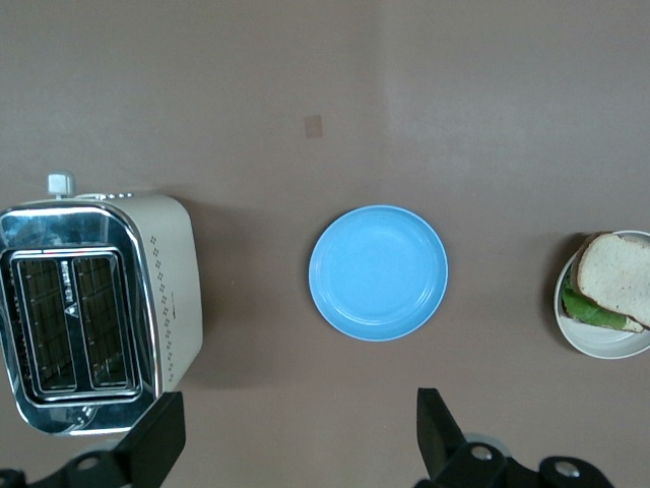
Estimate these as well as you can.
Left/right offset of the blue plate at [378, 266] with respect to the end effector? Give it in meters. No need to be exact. right: 0.08 meters
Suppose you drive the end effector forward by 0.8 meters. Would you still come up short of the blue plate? nope
